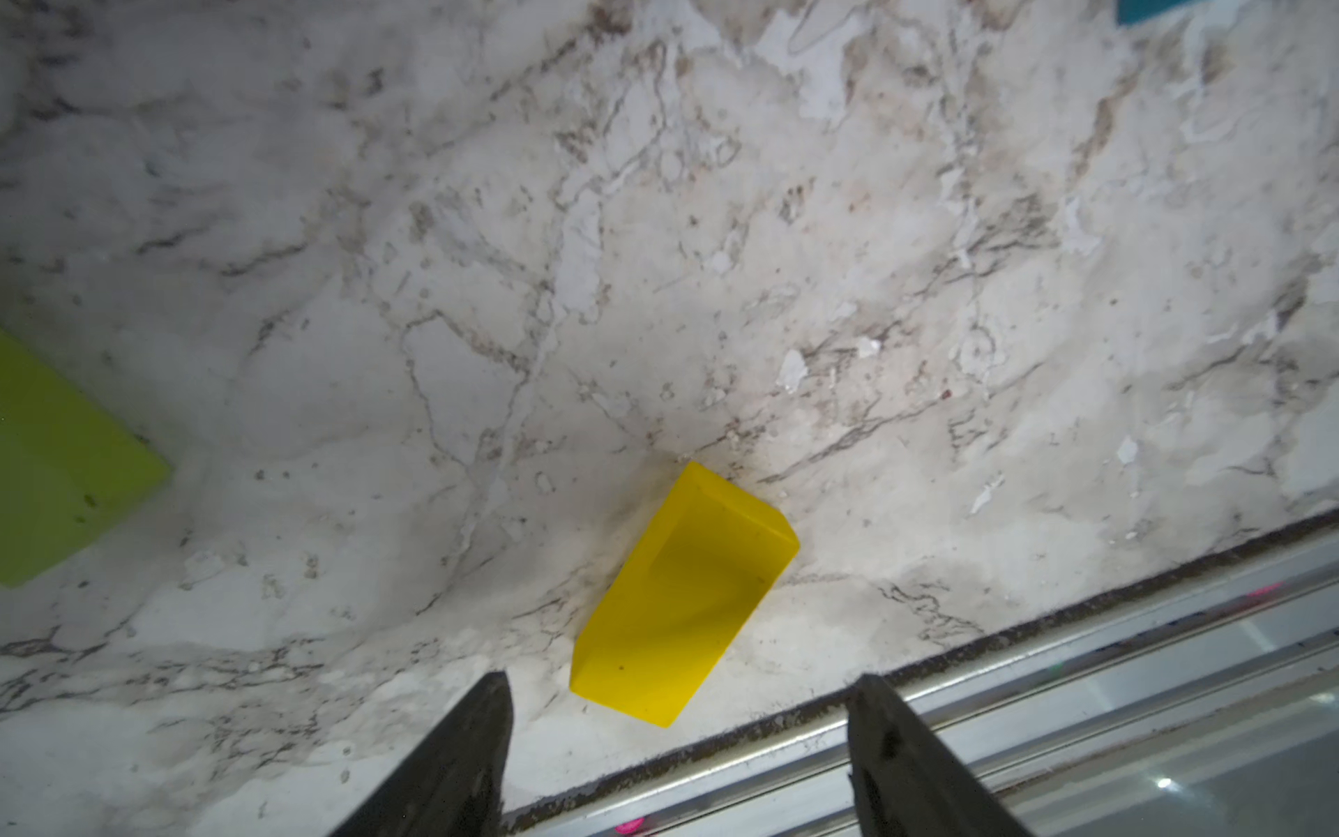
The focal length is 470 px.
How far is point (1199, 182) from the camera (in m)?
0.110
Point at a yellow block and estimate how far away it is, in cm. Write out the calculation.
Location: (718, 545)
Edges: (622, 567), (732, 637)
Size in the image = √((732 - 622)² + (637 - 567)²) = 130 px
True size ≈ 3.0 cm
Distance from the camera = focal length × true size / size in the image = 470 × 3.0 / 130 = 10.8 cm
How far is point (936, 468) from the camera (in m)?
0.128
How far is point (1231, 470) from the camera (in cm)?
13.9
